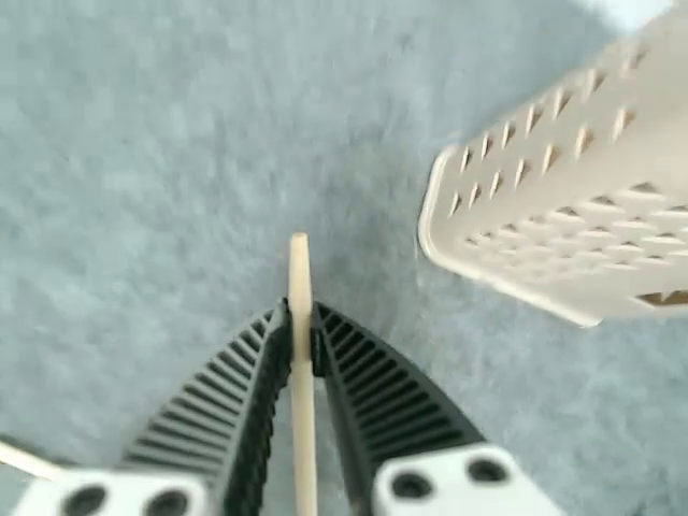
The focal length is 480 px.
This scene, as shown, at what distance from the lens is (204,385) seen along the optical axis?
0.096 m

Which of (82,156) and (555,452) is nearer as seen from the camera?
(82,156)

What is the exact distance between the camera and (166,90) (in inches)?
8.93

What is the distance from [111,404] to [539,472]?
219 mm

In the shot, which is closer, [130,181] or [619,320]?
[130,181]

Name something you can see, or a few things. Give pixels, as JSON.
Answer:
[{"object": "single chopstick", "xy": [300, 269]}]

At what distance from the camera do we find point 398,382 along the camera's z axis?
98mm

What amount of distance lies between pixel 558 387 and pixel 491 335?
0.053m

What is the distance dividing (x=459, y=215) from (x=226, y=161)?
0.117 metres

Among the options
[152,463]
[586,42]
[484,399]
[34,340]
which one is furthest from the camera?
[586,42]

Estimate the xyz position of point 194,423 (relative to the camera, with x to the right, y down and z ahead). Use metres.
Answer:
(-0.026, 0.029, 0.087)

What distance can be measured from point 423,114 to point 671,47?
0.134 meters

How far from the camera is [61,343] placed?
0.196 meters

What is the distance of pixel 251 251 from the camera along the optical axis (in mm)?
229

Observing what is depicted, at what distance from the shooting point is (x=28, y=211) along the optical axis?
0.200 m

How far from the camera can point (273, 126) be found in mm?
243

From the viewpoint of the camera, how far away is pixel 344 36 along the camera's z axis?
26.6cm

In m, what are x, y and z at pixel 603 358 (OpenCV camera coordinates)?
(0.157, 0.060, 0.294)
